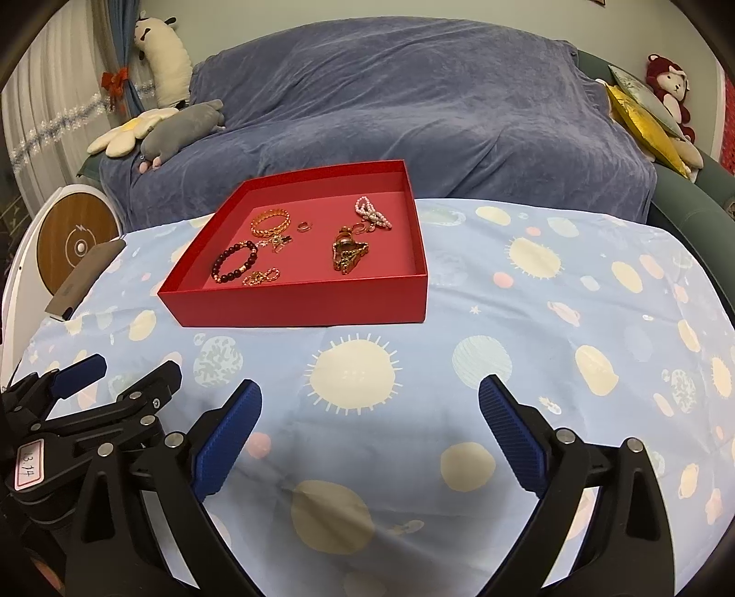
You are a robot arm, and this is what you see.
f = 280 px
- Compute the depth of the dark gold clip at pixel [349, 255] in camera coordinates. Tell me briefly.
- The camera is 27.7 centimetres from the dark gold clip at pixel [349, 255].
- Which would the camera see as farther away: the spot at [357, 155] or the red tray at pixel [293, 305]? Tell me briefly.
- Farther: the spot at [357, 155]
- Which object lies further away from the lens, the spot at [243, 121] or the spot at [193, 233]? Tell me briefly.
- The spot at [243, 121] sits farther back.
- checking depth order, the spot at [285, 217] or the spot at [249, 167] nearer the camera? Tell me briefly.
- The spot at [285, 217] sits closer.
